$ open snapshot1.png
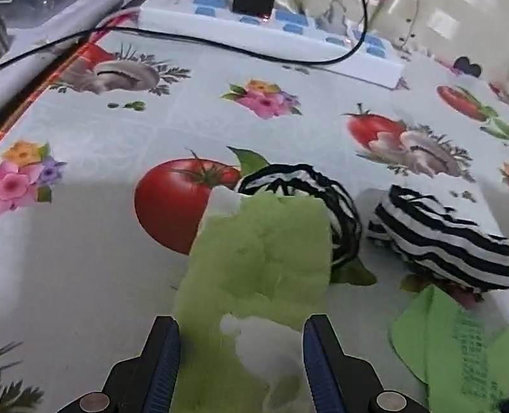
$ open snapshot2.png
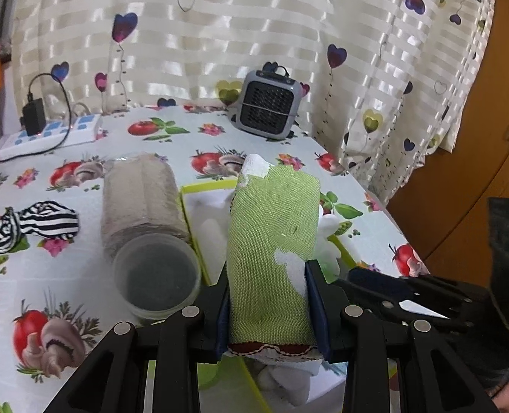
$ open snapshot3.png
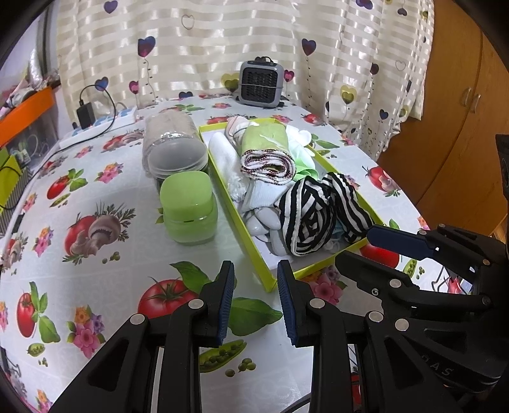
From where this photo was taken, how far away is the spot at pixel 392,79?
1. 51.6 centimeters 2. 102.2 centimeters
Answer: 1
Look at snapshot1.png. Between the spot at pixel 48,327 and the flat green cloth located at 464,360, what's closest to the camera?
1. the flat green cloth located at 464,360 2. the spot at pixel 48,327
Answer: 2
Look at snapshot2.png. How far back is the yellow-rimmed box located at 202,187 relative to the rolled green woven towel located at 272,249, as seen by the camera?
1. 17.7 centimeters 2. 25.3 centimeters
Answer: 1
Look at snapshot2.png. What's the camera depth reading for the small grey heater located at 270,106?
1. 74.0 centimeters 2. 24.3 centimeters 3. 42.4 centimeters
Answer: 3
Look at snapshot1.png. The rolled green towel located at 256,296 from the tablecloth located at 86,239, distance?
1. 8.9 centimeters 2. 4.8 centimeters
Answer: 1
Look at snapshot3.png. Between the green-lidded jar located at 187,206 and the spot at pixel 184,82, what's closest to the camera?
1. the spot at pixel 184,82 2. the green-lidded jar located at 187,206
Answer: 2
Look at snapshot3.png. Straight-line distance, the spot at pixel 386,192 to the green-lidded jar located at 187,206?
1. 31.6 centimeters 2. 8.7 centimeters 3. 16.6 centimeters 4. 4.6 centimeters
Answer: 1
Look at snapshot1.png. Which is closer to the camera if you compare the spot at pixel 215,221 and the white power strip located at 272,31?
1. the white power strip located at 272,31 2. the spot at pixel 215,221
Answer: 2
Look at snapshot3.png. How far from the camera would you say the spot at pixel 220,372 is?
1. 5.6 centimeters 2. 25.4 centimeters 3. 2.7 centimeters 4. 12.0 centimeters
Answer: 4
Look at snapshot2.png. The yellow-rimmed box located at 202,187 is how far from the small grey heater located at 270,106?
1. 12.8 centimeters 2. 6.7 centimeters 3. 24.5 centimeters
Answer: 3
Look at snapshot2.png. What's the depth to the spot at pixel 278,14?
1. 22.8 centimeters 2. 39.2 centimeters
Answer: 2
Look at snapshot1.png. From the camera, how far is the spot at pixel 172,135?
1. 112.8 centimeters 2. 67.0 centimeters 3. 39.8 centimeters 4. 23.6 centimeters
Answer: 4
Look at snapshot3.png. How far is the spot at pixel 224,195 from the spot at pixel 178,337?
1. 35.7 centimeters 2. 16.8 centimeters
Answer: 2
